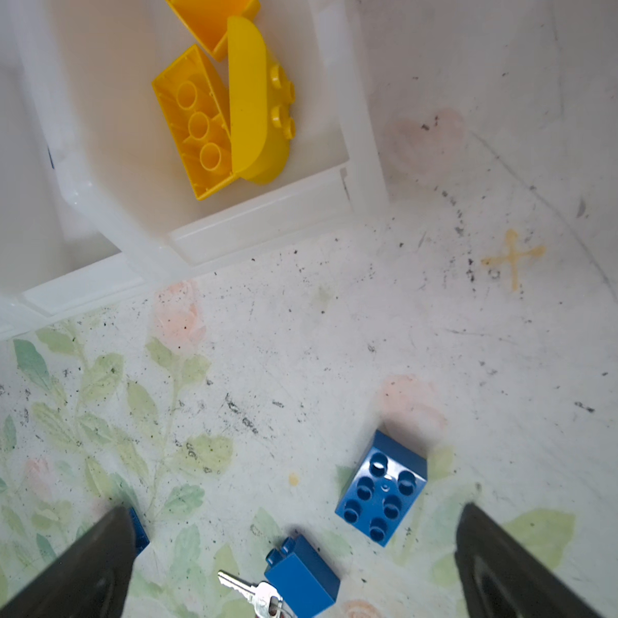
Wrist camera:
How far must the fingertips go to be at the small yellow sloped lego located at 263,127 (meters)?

0.150

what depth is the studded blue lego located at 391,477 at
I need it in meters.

0.184

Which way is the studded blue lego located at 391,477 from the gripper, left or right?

right

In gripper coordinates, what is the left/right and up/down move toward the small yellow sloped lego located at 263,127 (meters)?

left: 0.016, then up: 0.092

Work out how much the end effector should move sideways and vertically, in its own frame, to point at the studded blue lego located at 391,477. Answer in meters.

right: 0.050, then down: 0.063

